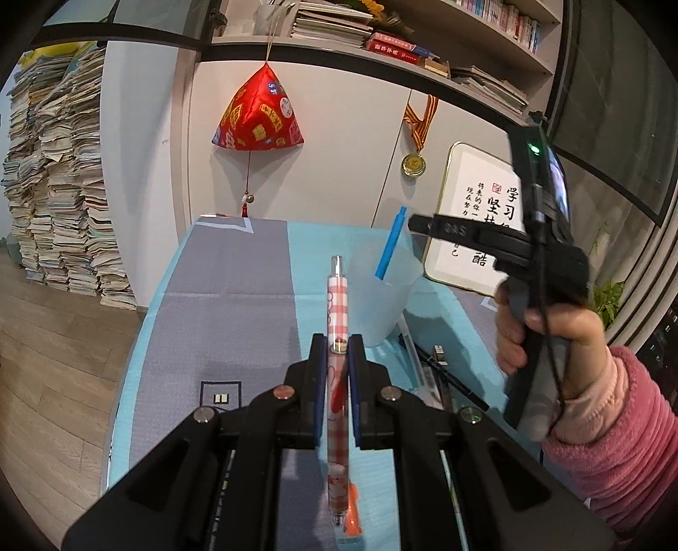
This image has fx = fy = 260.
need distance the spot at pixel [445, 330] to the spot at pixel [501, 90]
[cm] 84.3
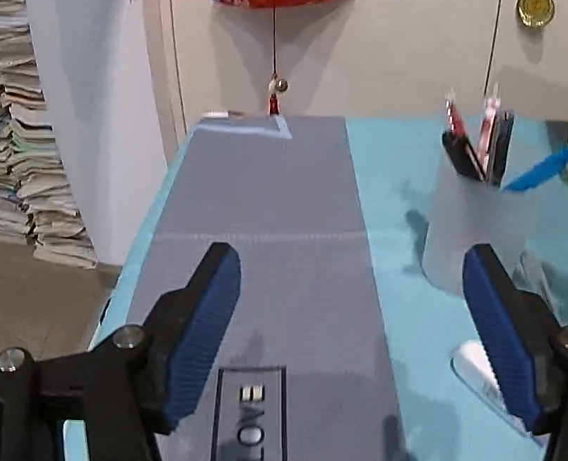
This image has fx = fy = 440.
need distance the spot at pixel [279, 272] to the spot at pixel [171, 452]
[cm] 14.8
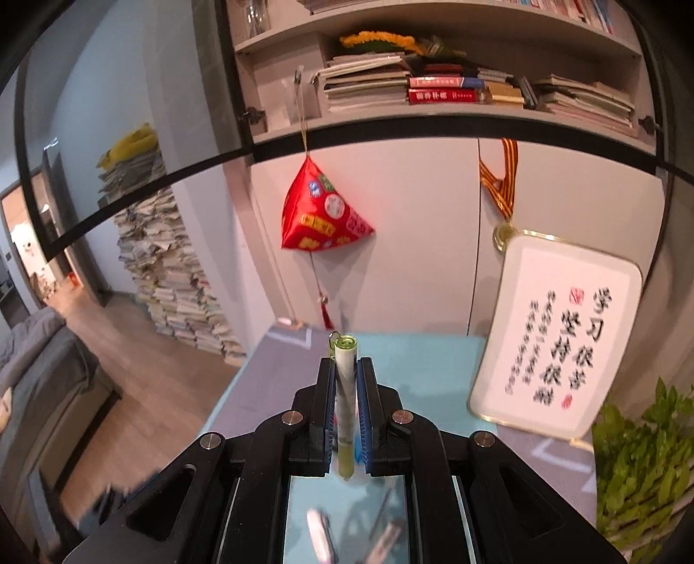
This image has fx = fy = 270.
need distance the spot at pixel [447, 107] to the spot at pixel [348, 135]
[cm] 21.2
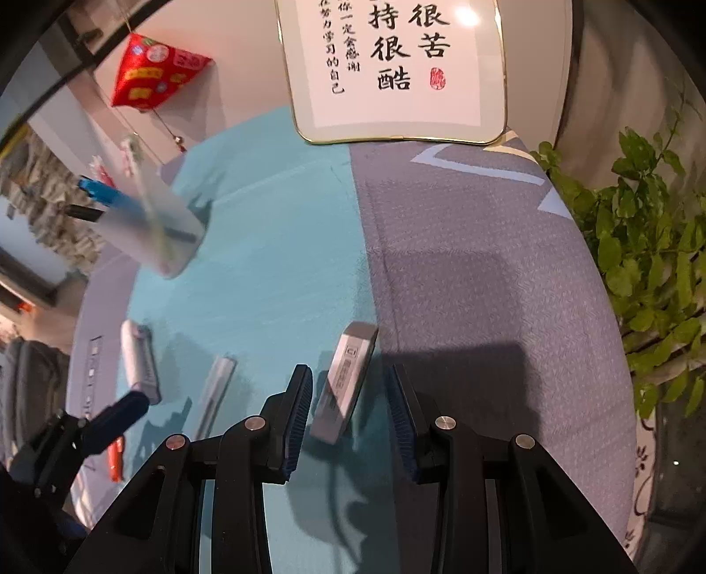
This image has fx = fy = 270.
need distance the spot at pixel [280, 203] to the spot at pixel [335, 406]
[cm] 16.4
